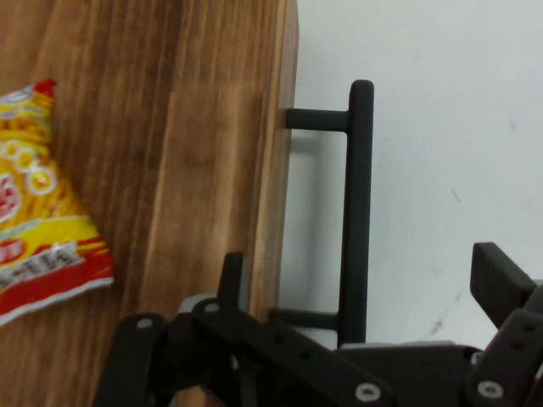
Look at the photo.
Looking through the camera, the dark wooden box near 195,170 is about 250 millimeters away.
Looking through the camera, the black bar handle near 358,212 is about 301 millimeters away.
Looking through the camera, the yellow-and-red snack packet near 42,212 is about 225 millimeters away.
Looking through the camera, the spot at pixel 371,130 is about 321 millimeters away.
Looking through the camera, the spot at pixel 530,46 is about 393 millimeters away.
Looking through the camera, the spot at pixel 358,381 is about 98 millimeters away.
